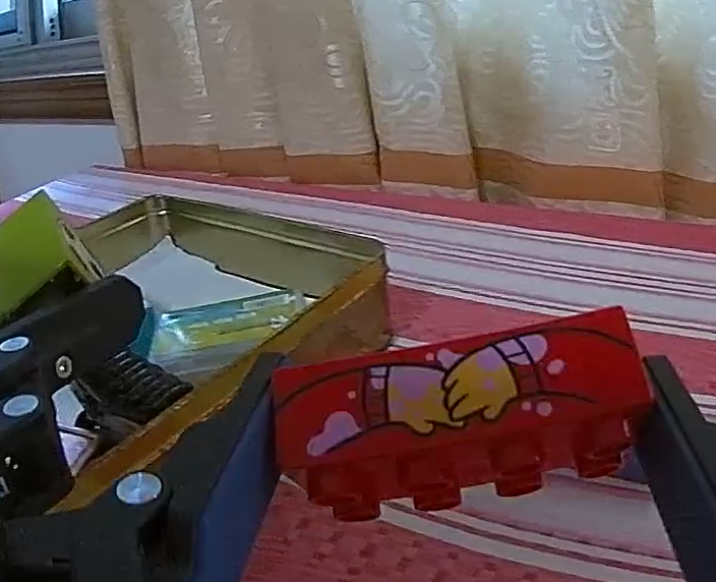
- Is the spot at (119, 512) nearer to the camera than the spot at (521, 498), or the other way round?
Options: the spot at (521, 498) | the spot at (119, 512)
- the spot at (119, 512)
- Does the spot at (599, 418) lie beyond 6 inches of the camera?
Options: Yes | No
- No
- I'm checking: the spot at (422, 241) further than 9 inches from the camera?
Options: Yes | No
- Yes
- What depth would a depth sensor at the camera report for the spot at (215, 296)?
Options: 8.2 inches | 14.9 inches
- 14.9 inches
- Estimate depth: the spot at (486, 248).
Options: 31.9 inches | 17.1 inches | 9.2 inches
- 17.1 inches
